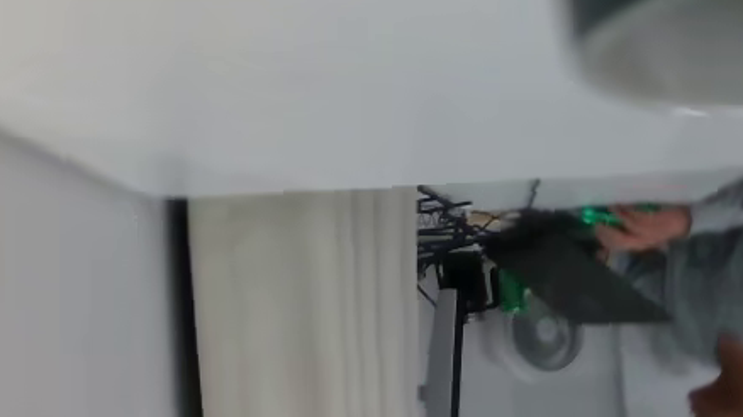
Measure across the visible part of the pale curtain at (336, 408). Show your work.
True span: about 18.8 cm
Endpoints: (204, 412), (421, 406)
Span in the image = sqrt((421 - 204)^2 + (412 - 406)^2) = 217 px
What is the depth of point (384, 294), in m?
0.864
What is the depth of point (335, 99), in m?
0.495
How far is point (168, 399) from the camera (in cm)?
78.7
